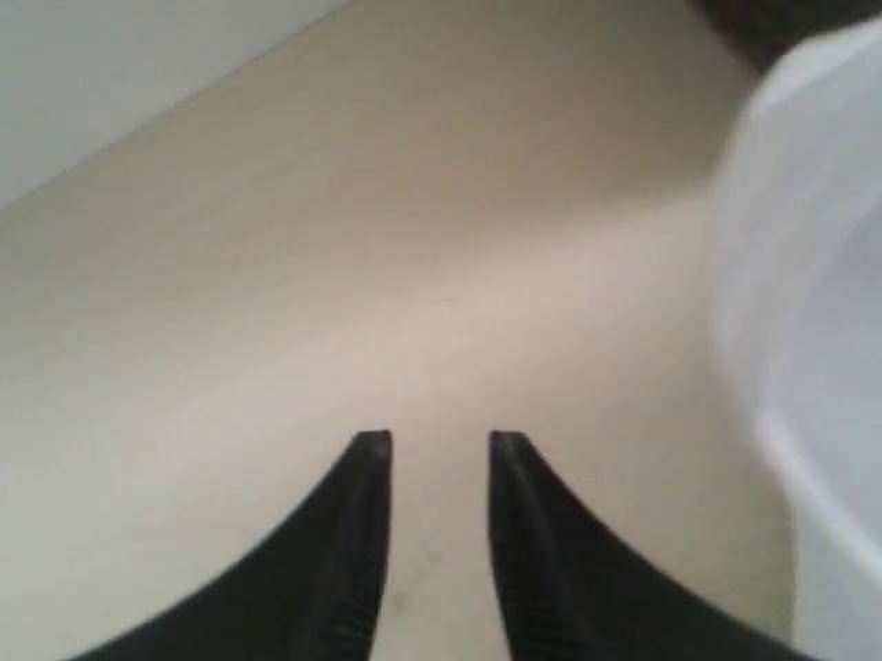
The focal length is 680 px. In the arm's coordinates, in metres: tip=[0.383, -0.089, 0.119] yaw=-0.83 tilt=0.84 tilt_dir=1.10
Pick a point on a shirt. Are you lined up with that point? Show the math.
Shirt: at (827, 346)
Going straight down, the gripper lands at: (589, 541)
Gap right in the image ≈ 0.086 m
Gap up in the image ≈ 0.062 m
Image right, in the arm's axes = (cos(yaw), sin(yaw)) = (cos(-0.83), sin(-0.83)) = (0.675, -0.738)
Image up, in the arm's axes = (-sin(yaw), cos(yaw)) = (0.738, 0.675)
Move = gap right * image right + gap up * image up = 0.086 * (0.675, -0.738) + 0.062 * (0.738, 0.675) = (0.104, -0.022) m
Target = tip + move = (0.383, -0.089) + (0.104, -0.022) = (0.487, -0.111) m
Length of the move = sqrt(0.104^2 + (-0.022)^2) = 0.106 m
Lined up (within 0.02 m)? 0.106 >= 0.02, so no
